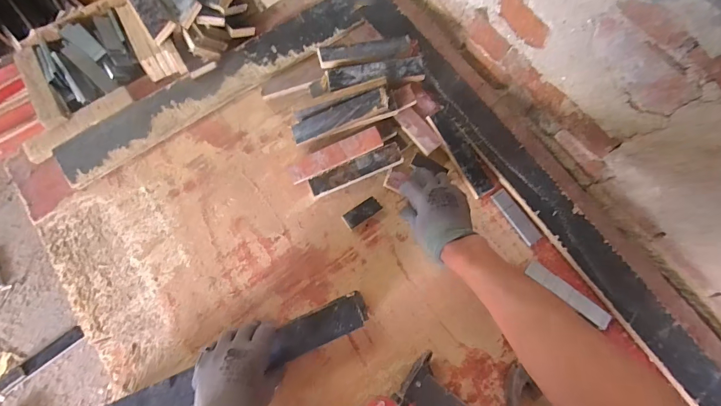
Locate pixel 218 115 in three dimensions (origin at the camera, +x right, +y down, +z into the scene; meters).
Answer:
(-0.259, -0.159, 0.644)

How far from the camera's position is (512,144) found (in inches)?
24.59

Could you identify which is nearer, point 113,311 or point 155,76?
point 113,311

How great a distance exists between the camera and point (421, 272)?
57.7cm

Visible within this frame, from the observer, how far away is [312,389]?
1.721 feet

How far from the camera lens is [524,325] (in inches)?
13.78

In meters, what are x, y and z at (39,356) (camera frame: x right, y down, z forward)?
(-1.026, 0.490, 1.132)

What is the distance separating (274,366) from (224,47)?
1.847ft

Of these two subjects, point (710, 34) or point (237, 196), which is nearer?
point (710, 34)

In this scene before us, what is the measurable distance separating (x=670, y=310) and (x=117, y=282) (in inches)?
35.51

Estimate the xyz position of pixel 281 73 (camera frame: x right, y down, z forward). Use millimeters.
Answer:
(-147, -240, 657)

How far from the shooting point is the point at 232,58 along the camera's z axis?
657mm

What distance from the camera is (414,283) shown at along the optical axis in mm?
569

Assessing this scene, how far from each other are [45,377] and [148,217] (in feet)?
3.245

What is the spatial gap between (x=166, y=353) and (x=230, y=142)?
0.355 m

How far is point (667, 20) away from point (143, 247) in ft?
2.599

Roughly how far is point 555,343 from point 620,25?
422 millimetres

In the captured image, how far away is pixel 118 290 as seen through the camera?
0.563m

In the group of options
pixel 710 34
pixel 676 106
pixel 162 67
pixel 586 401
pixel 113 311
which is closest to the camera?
pixel 586 401

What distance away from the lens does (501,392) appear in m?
0.533

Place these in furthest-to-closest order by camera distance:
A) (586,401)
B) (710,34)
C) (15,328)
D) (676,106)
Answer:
(15,328)
(676,106)
(710,34)
(586,401)

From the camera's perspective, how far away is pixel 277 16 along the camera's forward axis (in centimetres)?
70.9
